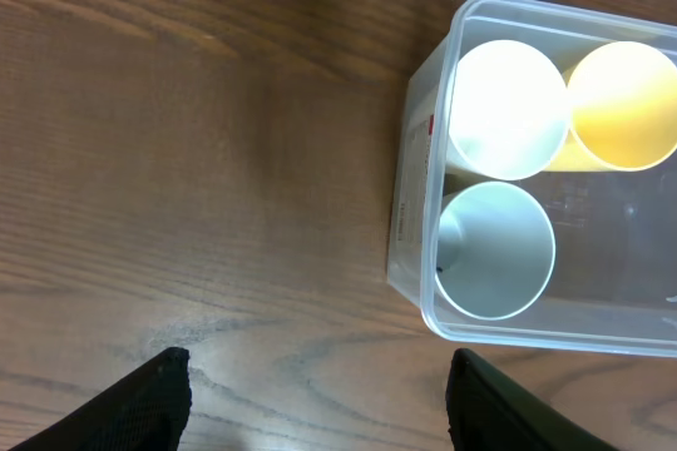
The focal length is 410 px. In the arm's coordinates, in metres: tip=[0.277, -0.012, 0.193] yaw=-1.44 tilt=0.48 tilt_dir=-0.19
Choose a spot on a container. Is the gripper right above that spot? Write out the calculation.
Container: pixel (623, 305)
Spot straight below the gripper: (265, 270)
Offset right in the image: about 0.298 m
Offset up in the image: about -0.031 m
Image right, in the arm's axes = (cos(yaw), sin(yaw)) = (cos(-1.44), sin(-1.44)) = (0.130, -0.991)
Image up, in the arm's axes = (-sin(yaw), cos(yaw)) = (0.991, 0.130)
Move = offset right * image right + offset up * image up = 0.298 * (0.130, -0.991) + (-0.031) * (0.991, 0.130) = (0.008, -0.299) m
New position = tip + move = (0.277, -0.012) + (0.008, -0.299) = (0.285, -0.311) m
Length of the move = sqrt(0.008^2 + (-0.299)^2) = 0.299 m
Lined up (within 0.02 m)? 0.299 >= 0.02, so no
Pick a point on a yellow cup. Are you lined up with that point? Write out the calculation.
Yellow cup: pixel (628, 92)
Spot straight below the gripper: (265, 270)
Offset right in the image: about 0.219 m
Offset up in the image: about 0.118 m
Image right, in the arm's axes = (cos(yaw), sin(yaw)) = (cos(-1.44), sin(-1.44)) = (0.130, -0.991)
Image up, in the arm's axes = (-sin(yaw), cos(yaw)) = (0.991, 0.130)
Move = offset right * image right + offset up * image up = 0.219 * (0.130, -0.991) + 0.118 * (0.991, 0.130) = (0.145, -0.202) m
New position = tip + move = (0.277, -0.012) + (0.145, -0.202) = (0.422, -0.214) m
Length of the move = sqrt(0.145^2 + (-0.202)^2) = 0.249 m
Lined up (within 0.02 m)? 0.249 >= 0.02, so no
